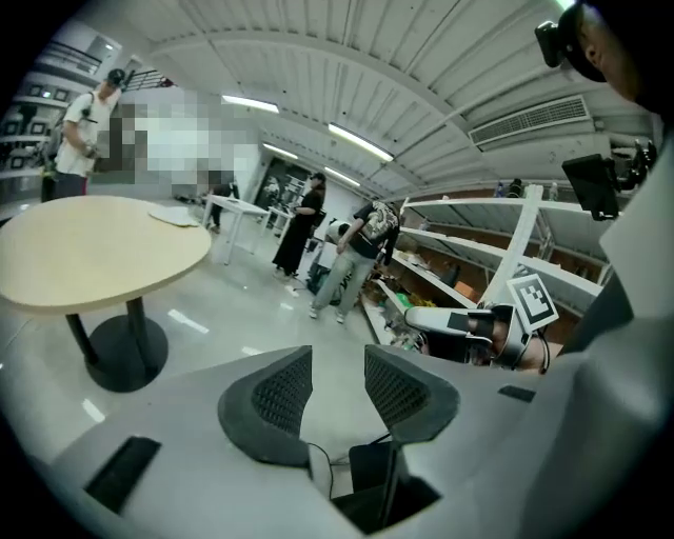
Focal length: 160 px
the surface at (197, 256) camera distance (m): 0.47
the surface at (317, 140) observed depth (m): 3.72
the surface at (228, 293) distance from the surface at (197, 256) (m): 1.23
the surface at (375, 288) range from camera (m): 2.65
